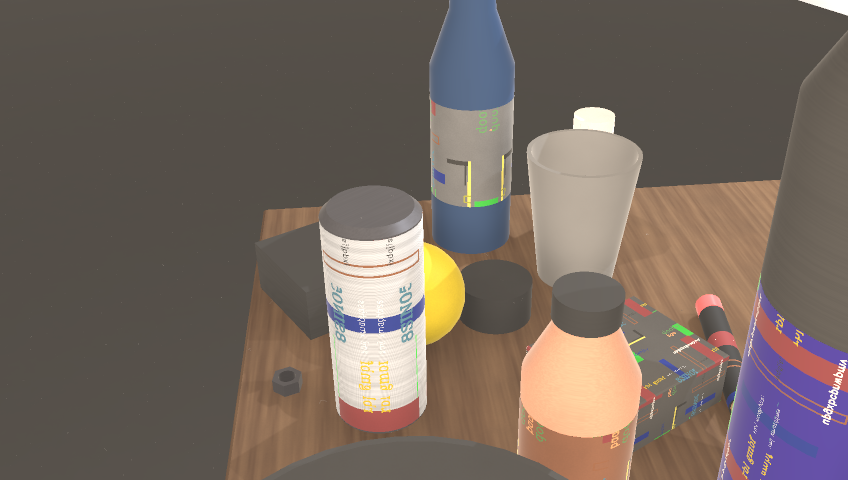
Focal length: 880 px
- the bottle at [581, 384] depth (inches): 14.3
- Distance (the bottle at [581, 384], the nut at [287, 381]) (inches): 9.0
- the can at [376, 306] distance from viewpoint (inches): 17.5
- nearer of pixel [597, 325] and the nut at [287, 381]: pixel [597, 325]
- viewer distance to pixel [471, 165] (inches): 24.4
